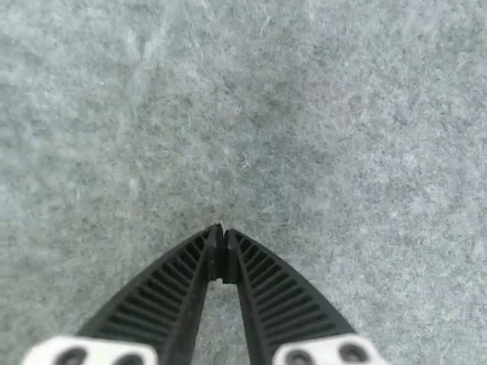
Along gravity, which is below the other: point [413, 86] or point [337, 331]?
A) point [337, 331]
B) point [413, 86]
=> B)
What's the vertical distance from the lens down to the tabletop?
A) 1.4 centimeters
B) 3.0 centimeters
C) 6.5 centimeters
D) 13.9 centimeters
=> D)
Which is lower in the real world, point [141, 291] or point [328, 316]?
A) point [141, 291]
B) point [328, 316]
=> A)
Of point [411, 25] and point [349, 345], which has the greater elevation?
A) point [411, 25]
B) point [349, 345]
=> B)
